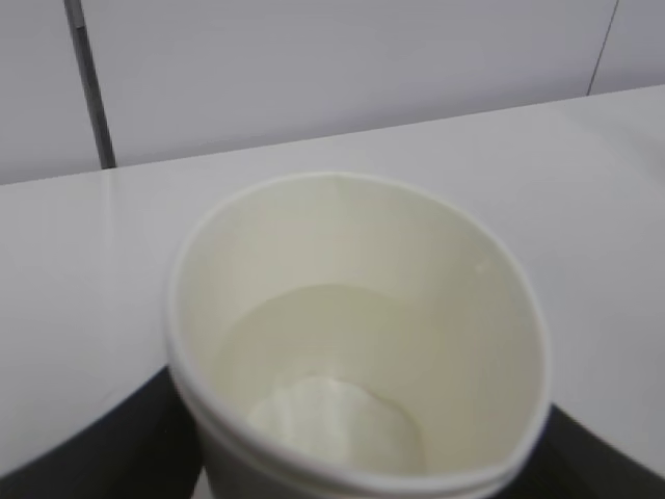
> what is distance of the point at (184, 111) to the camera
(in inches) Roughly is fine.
12 in
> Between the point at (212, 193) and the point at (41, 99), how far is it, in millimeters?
101 mm
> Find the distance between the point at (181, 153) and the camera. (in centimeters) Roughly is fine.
32 cm
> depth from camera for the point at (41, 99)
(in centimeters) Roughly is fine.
27 cm
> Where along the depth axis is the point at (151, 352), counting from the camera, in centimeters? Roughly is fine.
19 cm
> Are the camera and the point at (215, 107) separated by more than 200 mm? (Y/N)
Y
